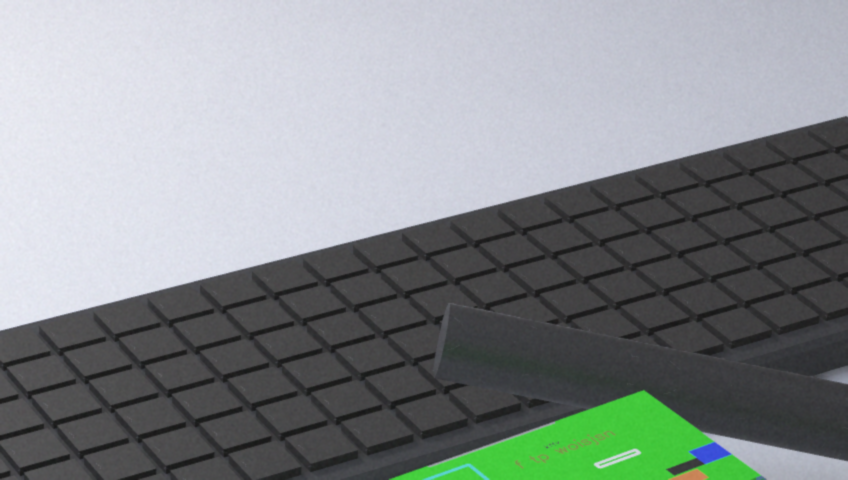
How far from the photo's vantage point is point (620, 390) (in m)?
0.817

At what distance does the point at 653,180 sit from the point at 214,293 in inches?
6.78

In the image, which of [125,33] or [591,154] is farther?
[125,33]

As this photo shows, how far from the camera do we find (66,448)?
2.828ft

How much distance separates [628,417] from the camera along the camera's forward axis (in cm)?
57.4

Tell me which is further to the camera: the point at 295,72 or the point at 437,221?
the point at 295,72

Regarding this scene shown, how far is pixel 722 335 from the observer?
926mm

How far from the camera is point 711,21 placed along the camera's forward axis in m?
1.181

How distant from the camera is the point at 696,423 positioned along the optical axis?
0.822 meters

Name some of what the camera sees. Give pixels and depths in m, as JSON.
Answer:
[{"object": "keyboard", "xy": [376, 306], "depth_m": 0.935}]

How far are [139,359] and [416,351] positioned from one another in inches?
3.41

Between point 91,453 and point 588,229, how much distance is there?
0.211 m

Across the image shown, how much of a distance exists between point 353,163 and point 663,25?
0.586 ft

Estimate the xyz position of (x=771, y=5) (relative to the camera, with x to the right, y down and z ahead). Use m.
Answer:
(0.143, -0.097, 1.196)

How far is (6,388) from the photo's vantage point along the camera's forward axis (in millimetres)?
885

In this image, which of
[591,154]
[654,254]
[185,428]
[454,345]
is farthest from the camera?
[591,154]

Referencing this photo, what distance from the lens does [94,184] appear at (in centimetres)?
104.1

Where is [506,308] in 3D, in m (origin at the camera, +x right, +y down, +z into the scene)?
(0.027, 0.022, 0.936)
